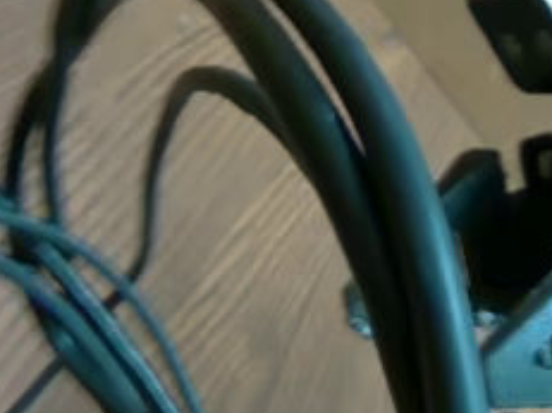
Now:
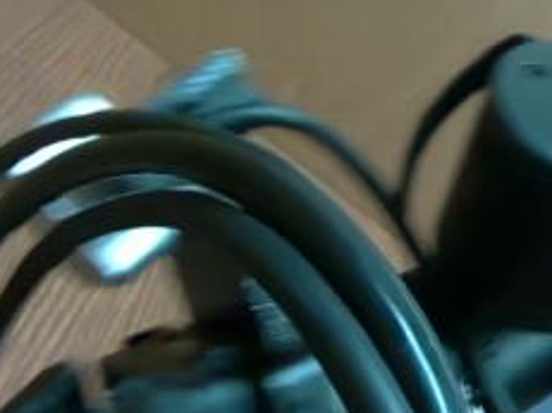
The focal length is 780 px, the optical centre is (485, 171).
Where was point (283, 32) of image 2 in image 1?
hidden
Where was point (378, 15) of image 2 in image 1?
out of view
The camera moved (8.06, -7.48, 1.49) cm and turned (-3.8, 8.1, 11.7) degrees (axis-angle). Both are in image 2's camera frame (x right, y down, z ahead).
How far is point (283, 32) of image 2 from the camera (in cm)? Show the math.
Same point in image 1: hidden, so can't triangulate
Depth ≈ 90.4 cm
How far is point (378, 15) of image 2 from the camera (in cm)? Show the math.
Same point in image 1: out of view, so can't triangulate
Depth ≈ 90.3 cm
